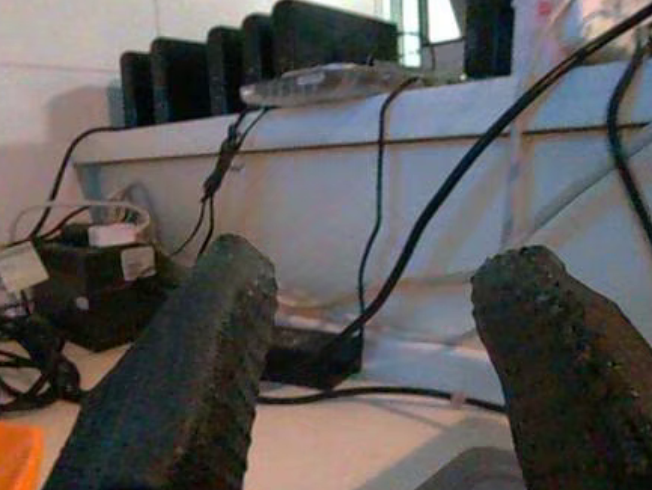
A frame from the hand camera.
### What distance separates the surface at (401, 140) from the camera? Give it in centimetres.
46.5 cm

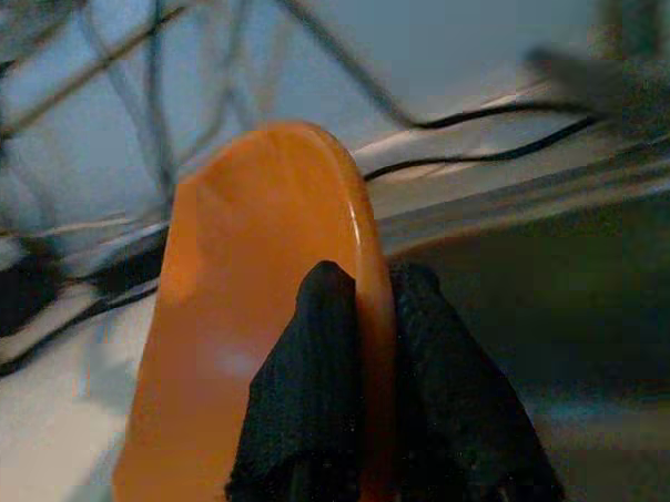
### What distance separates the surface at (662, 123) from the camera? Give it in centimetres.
24.2 cm

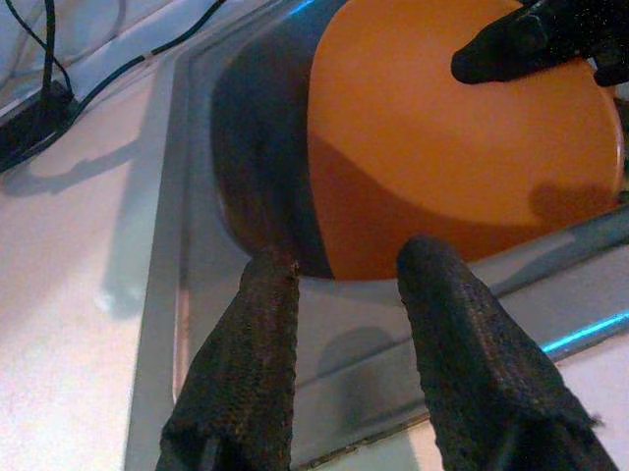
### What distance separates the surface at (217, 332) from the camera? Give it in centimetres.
7.0 cm

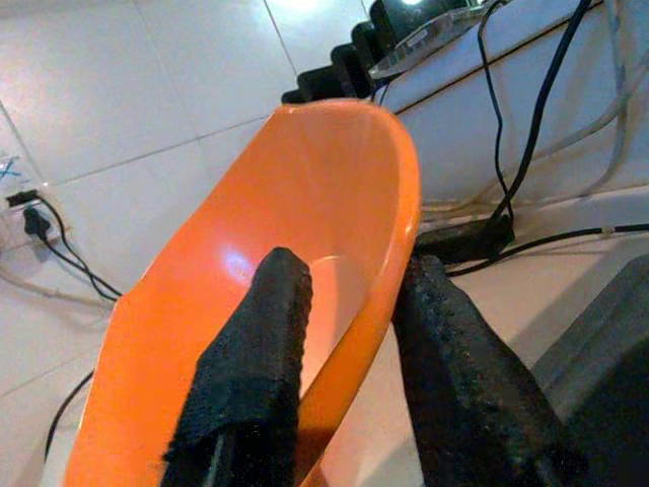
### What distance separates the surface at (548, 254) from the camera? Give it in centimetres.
41.0 cm

